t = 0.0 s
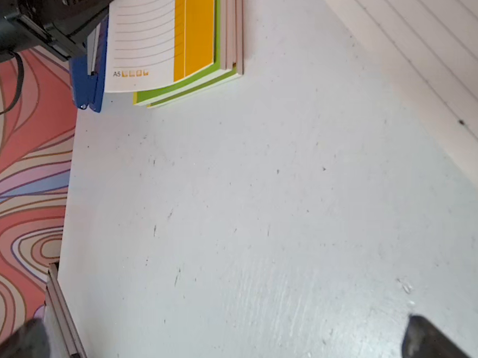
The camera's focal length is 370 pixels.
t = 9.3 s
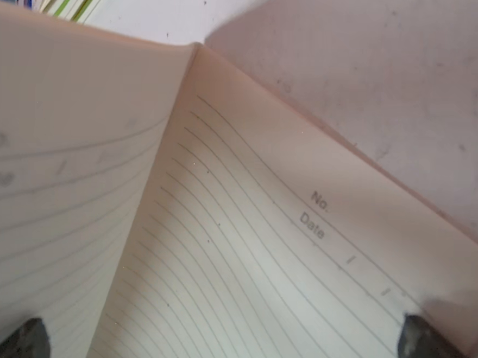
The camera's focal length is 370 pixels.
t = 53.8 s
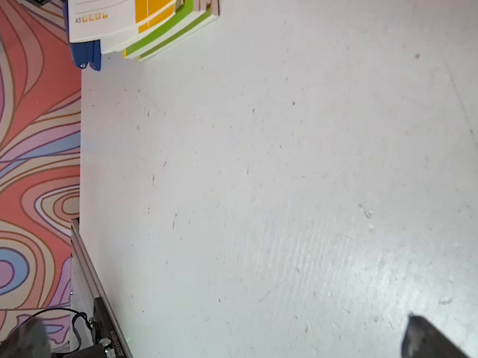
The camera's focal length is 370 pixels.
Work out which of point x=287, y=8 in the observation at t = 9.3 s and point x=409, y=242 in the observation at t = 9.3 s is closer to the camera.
point x=409, y=242 in the observation at t = 9.3 s

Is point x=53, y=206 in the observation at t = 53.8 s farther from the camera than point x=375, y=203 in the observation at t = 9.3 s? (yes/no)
yes

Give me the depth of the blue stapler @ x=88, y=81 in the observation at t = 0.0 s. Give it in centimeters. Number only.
49.3

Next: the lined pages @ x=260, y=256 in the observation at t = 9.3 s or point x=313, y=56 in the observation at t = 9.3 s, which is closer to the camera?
point x=313, y=56 in the observation at t = 9.3 s

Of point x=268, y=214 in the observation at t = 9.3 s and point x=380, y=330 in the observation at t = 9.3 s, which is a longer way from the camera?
point x=268, y=214 in the observation at t = 9.3 s

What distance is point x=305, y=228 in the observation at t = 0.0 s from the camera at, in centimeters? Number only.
22.3

